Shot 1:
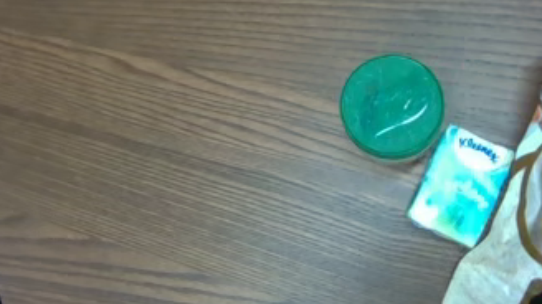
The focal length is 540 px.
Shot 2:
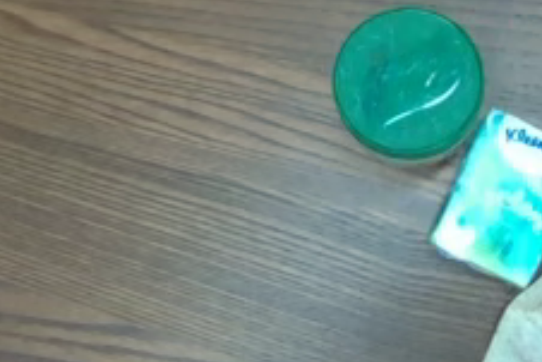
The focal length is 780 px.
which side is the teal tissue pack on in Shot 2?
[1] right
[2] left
[1]
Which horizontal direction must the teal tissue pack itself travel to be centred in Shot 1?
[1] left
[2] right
[1]
